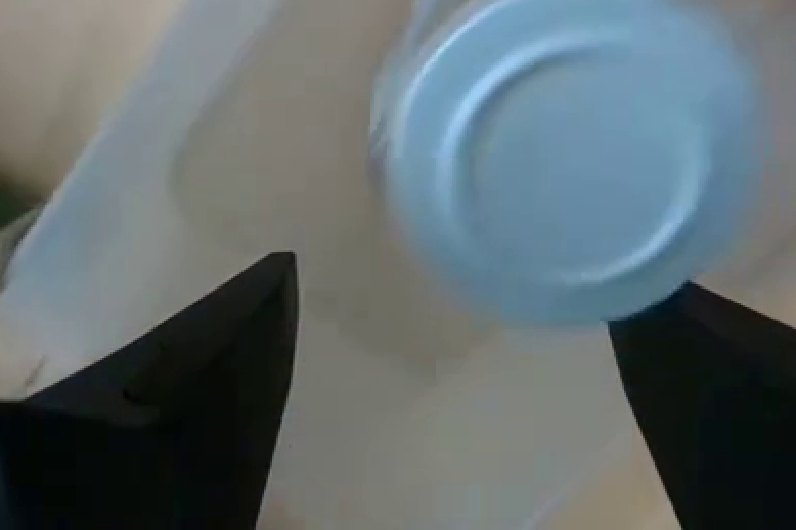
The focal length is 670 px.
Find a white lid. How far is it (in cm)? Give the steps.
Location: (571, 134)
Endpoints: (385, 150), (754, 150)
Size in pixels = 754 - 385 = 369 px
Real size: about 4.4 cm
Distance from the camera = focal length * real size / size in pixels = 670 * 4.4 / 369 = 8.0 cm
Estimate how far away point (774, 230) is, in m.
0.196
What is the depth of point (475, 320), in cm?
20.8
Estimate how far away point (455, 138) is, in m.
0.078
